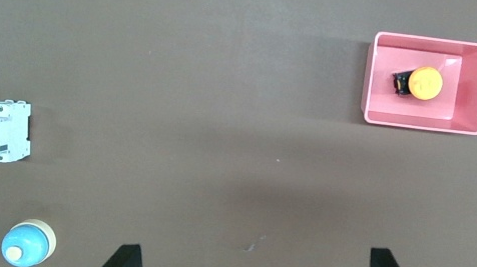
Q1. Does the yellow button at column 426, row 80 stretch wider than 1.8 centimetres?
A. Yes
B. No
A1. A

